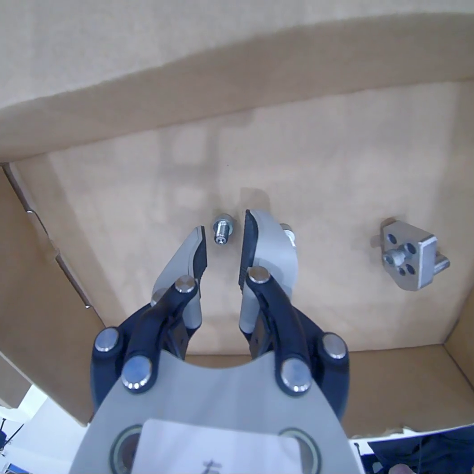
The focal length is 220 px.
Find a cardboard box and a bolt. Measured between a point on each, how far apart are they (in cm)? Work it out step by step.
Cardboard box: pixel (365, 120), depth ~ 10.4 cm
Bolt: pixel (223, 222), depth ~ 12.9 cm
Gap in the image plane ~ 8.4 cm
Depth gap = 12.9 - 10.4 = 2.5 cm
Straight-line distance = sqrt(gap in the image plane**2 + depth gap**2) = sqrt(8.4**2 + 2.5**2) = 8.8 cm
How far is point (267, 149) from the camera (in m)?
0.114
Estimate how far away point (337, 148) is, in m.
0.111
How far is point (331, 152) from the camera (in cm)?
11.2
